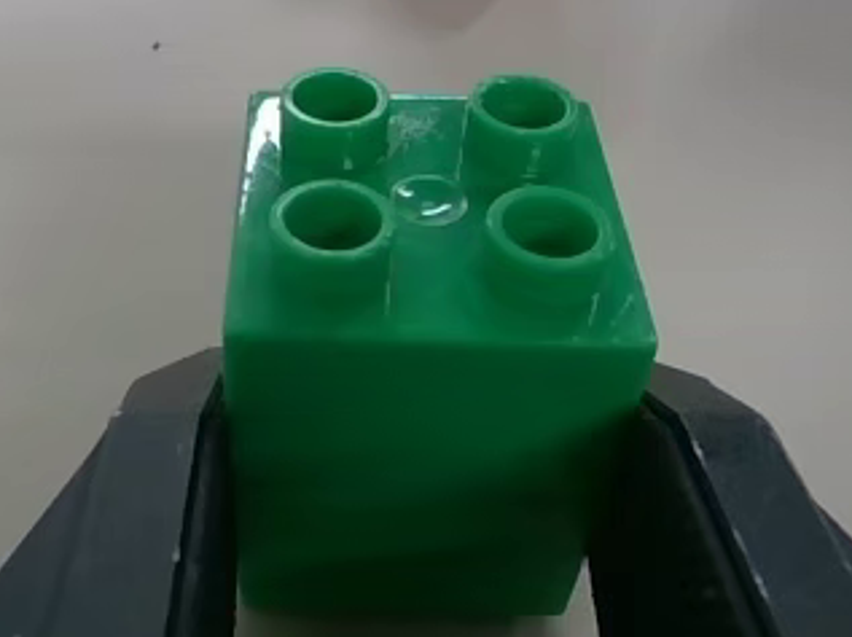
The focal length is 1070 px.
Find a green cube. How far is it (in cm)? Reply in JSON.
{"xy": [444, 334], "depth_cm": 7.7}
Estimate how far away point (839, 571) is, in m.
0.065
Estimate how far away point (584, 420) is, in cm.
8.1
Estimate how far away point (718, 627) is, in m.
0.065
